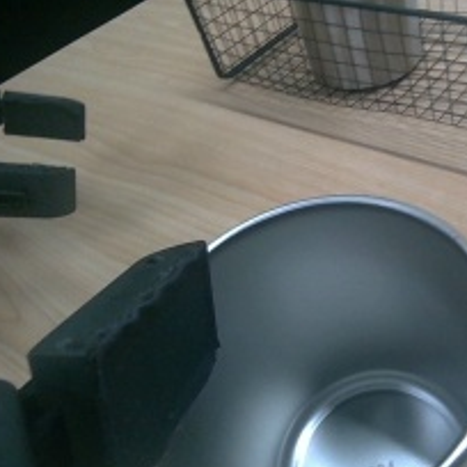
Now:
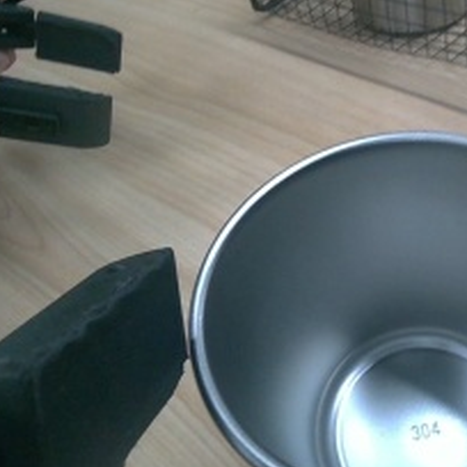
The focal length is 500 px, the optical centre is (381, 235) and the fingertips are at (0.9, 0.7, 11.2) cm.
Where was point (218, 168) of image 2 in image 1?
[185, 230]
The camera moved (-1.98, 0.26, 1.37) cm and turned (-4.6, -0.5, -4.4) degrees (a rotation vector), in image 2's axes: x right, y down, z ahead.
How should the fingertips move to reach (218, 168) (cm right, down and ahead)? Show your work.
Match in image 1: (185, 230)
Lens distortion: small
With the camera's turn undone = (185, 230) rotated by (4.6, 0.5, 4.4) degrees = (192, 175)
Disparity in x = 192 − 218 = -26 px
Pixels from centre = 192 − 381 = -189 px
Depth = (focal length × move right − pixels from centre × move ahead) / disparity = (500 × (-1.98) − (-189) × 1.37) / (-26) = (-990 − (-258.93)) / (-26) = -731.07 / (-26) = 28.1 cm
Right of the camera = (x − centre x) × depth / focal length = (218 − 381) × 28.1 / 500 = -9.2 cm
Down from the camera = (y − centre y) × depth / focal length = (168 − 235) × 28.1 / 500 = -3.8 cm
Offset = (right, down, depth) − fingertips = (-9.2, -3.8, 28.1) − (0.9, 0.7, 11.2) = (-10.1, -4.5, 16.9) cm
Between the fingers? no
